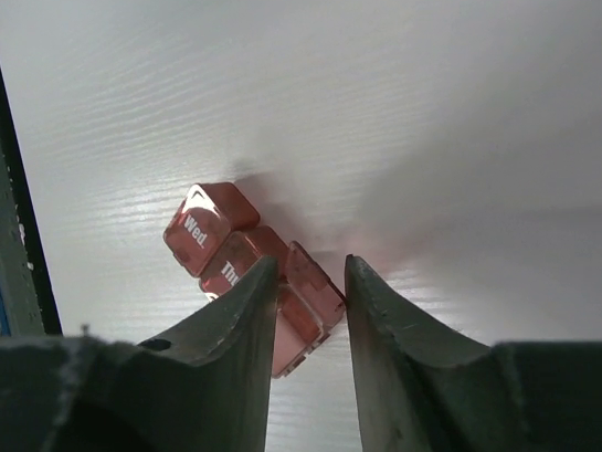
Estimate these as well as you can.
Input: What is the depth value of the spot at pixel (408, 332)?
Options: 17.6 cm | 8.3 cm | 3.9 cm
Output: 8.3 cm
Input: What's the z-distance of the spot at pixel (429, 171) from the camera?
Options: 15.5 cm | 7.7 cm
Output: 15.5 cm
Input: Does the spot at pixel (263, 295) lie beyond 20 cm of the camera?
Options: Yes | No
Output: No
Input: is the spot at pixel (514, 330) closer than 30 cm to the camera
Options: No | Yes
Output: Yes
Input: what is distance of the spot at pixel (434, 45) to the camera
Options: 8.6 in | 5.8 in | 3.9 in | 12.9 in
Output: 5.8 in
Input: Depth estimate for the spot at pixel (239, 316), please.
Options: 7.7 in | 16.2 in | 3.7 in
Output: 3.7 in
